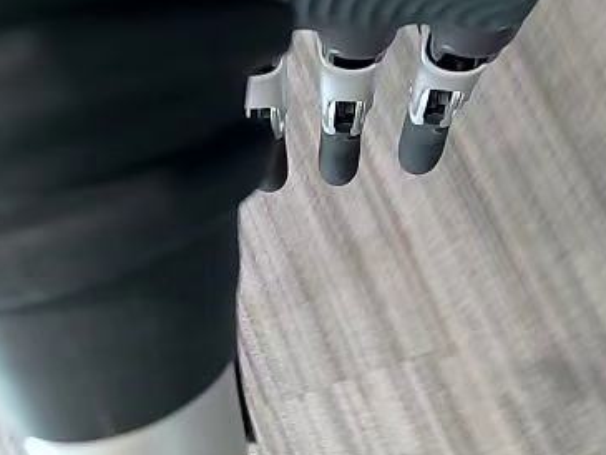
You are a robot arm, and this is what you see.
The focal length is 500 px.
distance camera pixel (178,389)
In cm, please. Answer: ~6.5 centimeters
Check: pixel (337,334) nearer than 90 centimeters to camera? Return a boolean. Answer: True
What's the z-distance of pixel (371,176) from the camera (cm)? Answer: ~61.1 centimeters
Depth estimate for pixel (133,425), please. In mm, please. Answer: ~63 millimeters
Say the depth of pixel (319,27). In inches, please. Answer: ~3.4 inches
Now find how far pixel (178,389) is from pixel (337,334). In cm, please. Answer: ~59.9 centimeters
